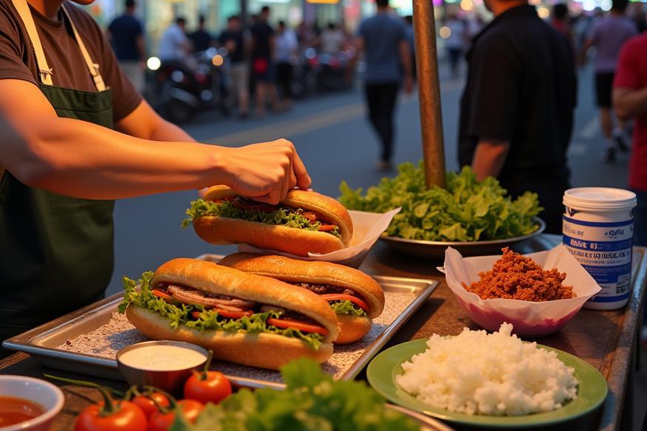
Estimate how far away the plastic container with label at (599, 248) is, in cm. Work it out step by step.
Opposite edges: (600, 187), (600, 310)
Real size ≈ 35.1 cm
Size in pixels = 310 − 187 = 123 px
Focal length ≈ 850 px
Depth = focal length × real size ÷ size in pixels = 850 × 35.1 ÷ 123 = 242.6 cm
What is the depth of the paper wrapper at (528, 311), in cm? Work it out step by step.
Opposite edges: (452, 292), (600, 287)
Real size ≈ 37.4 cm
Size in pixels = √((600 − 452)² + (292 − 287)²) = 148 px
Depth = focal length × real size ÷ size in pixels = 850 × 37.4 ÷ 148 = 214.8 cm
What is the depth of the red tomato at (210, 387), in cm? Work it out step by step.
Opposite edges: (183, 388), (232, 388)
Real size ≈ 9.5 cm
Size in pixels = 232 − 183 = 49 px
Depth = focal length × real size ÷ size in pixels = 850 × 9.5 ÷ 49 = 164.8 cm
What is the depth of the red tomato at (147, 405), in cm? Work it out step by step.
Opposite edges: (140, 408), (164, 393)
Real size ≈ 5.4 cm
Size in pixels = √((164 − 140)² + (408 − 393)²) = 28 px
Depth = focal length × real size ÷ size in pixels = 850 × 5.4 ÷ 28 = 163.9 cm
